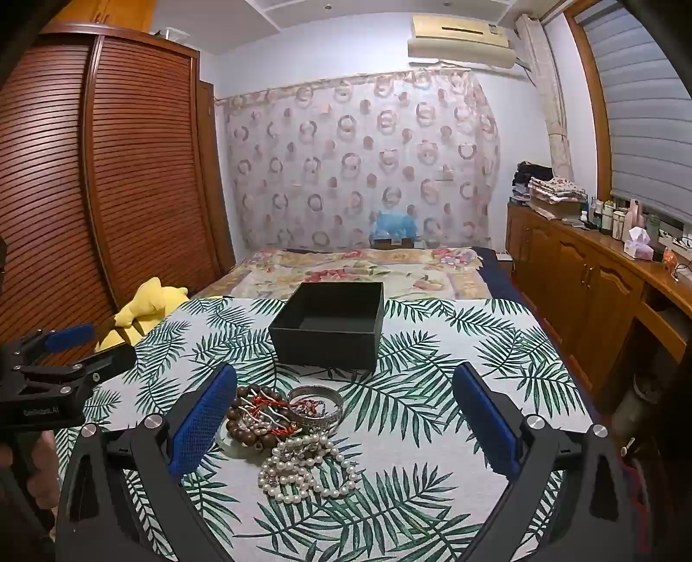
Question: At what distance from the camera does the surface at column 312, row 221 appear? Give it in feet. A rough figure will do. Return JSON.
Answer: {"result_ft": 7}

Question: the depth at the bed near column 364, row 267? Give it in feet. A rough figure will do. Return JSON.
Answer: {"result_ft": 4}

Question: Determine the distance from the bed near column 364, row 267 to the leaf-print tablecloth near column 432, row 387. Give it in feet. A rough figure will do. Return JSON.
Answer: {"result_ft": 4}

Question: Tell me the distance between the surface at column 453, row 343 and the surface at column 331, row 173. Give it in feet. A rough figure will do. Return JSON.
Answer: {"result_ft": 7}

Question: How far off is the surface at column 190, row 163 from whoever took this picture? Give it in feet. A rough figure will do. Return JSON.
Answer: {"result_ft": 4}

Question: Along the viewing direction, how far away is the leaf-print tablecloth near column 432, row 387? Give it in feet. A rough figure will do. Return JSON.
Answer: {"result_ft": 1}

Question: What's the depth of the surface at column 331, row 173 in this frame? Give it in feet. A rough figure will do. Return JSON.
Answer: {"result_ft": 7}

